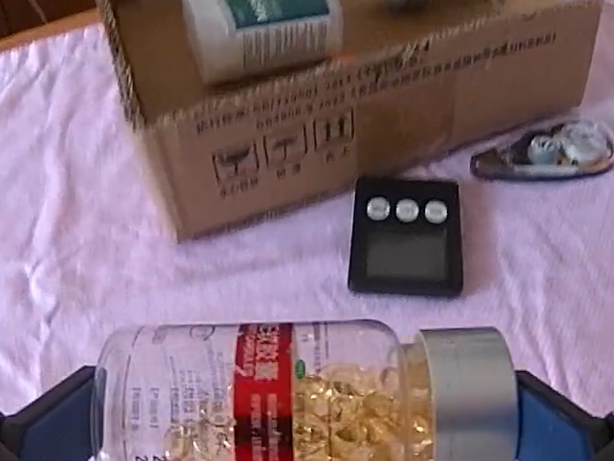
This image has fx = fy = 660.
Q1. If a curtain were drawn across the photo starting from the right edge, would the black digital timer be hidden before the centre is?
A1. yes

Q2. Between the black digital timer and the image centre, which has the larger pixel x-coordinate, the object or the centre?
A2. the object

